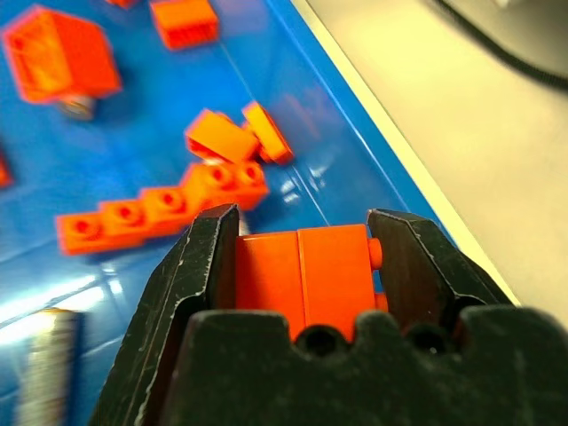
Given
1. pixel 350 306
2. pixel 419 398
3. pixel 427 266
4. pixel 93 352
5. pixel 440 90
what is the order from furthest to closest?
pixel 440 90 > pixel 93 352 > pixel 350 306 > pixel 427 266 > pixel 419 398

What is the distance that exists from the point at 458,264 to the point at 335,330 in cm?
2.9

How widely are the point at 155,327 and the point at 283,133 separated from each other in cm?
14.3

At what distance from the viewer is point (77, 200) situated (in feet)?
0.54

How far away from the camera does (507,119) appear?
20.8 cm

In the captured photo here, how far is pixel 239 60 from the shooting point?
0.20 m

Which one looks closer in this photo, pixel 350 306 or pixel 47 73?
pixel 350 306

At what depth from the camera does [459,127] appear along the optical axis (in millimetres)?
201

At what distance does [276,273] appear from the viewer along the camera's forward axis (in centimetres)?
9.4

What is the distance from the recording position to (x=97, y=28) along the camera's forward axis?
177 millimetres

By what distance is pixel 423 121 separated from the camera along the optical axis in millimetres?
199

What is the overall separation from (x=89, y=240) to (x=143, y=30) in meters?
0.13

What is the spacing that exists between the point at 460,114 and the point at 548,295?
108 millimetres

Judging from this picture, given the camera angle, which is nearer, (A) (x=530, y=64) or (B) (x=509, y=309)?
(B) (x=509, y=309)

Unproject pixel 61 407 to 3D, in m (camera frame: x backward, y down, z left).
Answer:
(-0.131, 0.074, 0.083)

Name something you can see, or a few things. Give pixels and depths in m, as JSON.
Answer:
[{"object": "orange brick", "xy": [306, 278], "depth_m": 0.094}]

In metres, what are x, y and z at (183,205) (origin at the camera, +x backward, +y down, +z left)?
(-0.148, -0.003, 0.041)

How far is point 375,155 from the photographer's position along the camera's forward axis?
0.12 metres
